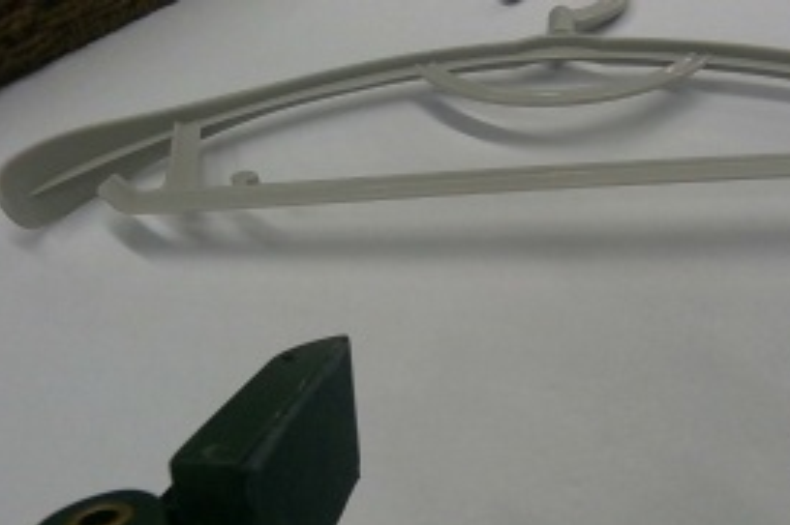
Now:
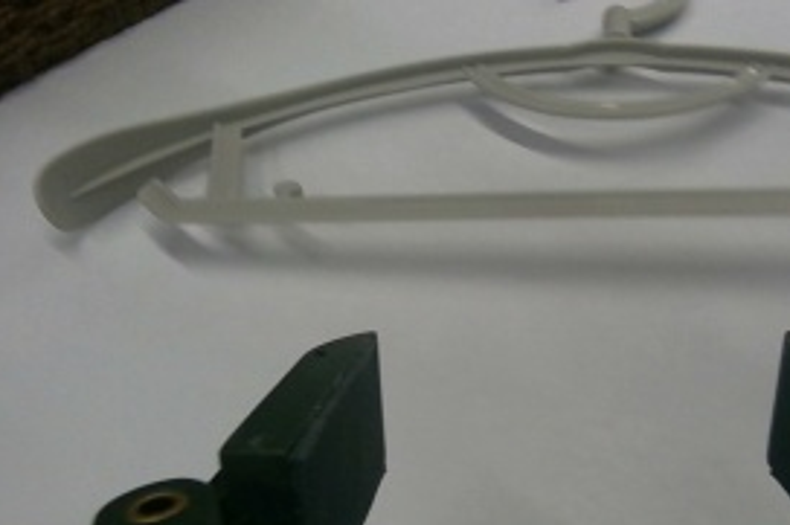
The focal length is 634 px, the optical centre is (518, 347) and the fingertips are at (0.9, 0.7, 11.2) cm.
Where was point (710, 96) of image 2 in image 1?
[650, 82]
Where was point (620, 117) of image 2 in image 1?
[566, 103]
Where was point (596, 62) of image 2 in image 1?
[543, 57]
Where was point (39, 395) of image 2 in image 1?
[0, 386]
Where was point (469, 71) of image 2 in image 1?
[421, 68]
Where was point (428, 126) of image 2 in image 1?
[382, 122]
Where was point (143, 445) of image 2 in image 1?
[112, 441]
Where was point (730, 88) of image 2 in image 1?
[668, 75]
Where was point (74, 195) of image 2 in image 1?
[34, 193]
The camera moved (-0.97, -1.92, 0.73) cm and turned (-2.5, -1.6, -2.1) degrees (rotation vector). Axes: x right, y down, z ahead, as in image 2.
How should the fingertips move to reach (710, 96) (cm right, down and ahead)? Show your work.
Match in image 1: (650, 82)
Lens distortion: small
With the camera's turn undone = (650, 82) rotated by (2.5, 1.6, 2.1) degrees = (682, 53)
Shift in y = 53 - 96 = -43 px
Pixels from centre = 53 - 347 = -294 px
Depth = (focal length * move down - pixels from centre * move ahead) / shift = (634 * (-1.92) - (-294) * 0.73) / (-43) = (-1217.28 - (-214.62)) / (-43) = -1002.66 / (-43) = 23.3 cm
Right of the camera = (x - centre x) * depth / focal length = (710 - 518) * 23.3 / 634 = 7.1 cm
Down from the camera = (y - centre y) * depth / focal length = (96 - 347) * 23.3 / 634 = -9.2 cm
Offset = (right, down, depth) - fingertips = (7.1, -9.2, 23.3) - (0.9, 0.7, 11.2) = (6.2, -9.9, 12.1) cm
Between the fingers? no
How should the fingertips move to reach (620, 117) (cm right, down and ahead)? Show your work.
Match in image 1: (566, 103)
Lens distortion: small
With the camera's turn undone = (566, 103) rotated by (2.5, 1.6, 2.1) degrees = (594, 72)
Shift in y = 72 - 117 = -45 px
Pixels from centre = 72 - 347 = -275 px
Depth = (focal length * move down - pixels from centre * move ahead) / shift = (634 * (-1.92) - (-275) * 0.73) / (-45) = (-1217.28 - (-200.75)) / (-45) = -1016.53 / (-45) = 22.6 cm
Right of the camera = (x - centre x) * depth / focal length = (620 - 518) * 22.6 / 634 = 3.6 cm
Down from the camera = (y - centre y) * depth / focal length = (117 - 347) * 22.6 / 634 = -8.2 cm
Offset = (right, down, depth) - fingertips = (3.6, -8.2, 22.6) - (0.9, 0.7, 11.2) = (2.7, -8.9, 11.4) cm
Between the fingers? no
